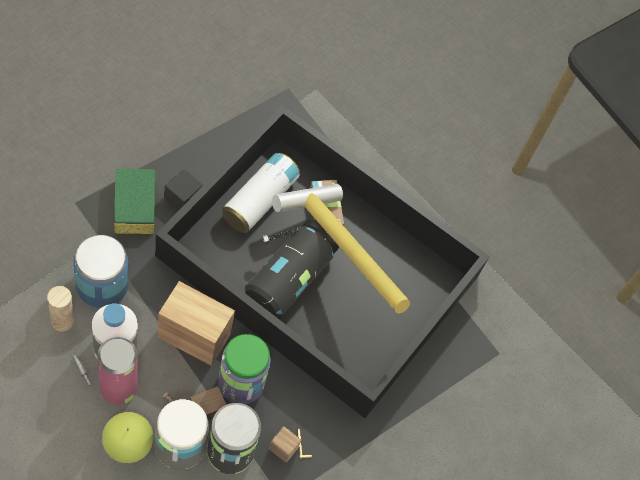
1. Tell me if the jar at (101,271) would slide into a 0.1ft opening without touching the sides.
no
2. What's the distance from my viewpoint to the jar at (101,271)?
5.9ft
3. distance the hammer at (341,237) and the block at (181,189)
0.9ft
